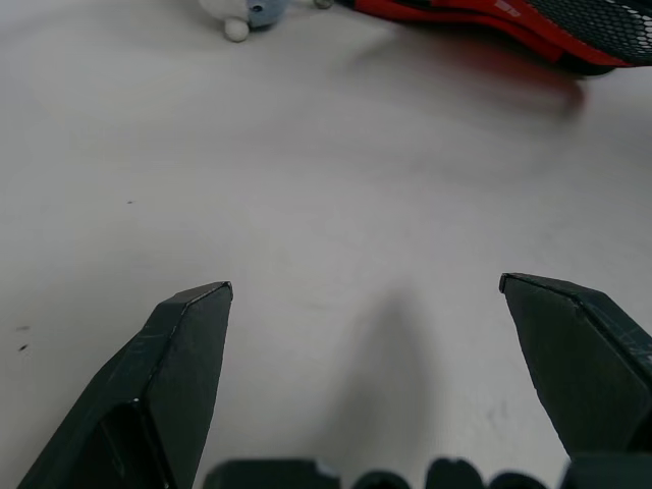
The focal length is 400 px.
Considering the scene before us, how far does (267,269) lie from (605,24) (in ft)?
0.610

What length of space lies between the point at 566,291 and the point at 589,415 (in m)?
0.023

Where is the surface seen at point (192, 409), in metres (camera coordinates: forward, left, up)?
(0.074, 0.025, -0.030)

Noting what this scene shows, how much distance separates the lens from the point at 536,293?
0.292 feet

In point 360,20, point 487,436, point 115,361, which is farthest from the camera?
point 360,20

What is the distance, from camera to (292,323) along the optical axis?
12.8 cm

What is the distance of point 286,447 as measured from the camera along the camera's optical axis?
0.107 meters

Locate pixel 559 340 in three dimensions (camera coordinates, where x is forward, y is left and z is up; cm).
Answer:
(8.0, -4.7, -1.9)

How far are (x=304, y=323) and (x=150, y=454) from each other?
0.070m

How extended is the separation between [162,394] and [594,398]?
0.074 m

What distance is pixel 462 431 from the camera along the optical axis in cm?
11.4

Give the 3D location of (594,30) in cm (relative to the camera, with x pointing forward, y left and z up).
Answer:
(18.3, -12.4, 10.0)

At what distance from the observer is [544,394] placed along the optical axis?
0.283ft

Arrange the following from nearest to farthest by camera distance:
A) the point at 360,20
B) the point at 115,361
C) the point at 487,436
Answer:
the point at 115,361 → the point at 487,436 → the point at 360,20

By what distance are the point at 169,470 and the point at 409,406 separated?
0.073 metres

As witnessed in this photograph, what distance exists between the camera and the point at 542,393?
87 millimetres

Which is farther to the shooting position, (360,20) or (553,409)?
(360,20)

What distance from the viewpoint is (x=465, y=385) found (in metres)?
0.122

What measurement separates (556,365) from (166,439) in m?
0.075

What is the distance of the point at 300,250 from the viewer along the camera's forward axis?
0.147m

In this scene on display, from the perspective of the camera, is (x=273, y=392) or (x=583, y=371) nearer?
(x=583, y=371)

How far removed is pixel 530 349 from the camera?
0.092 m

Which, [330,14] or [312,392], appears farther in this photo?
[330,14]
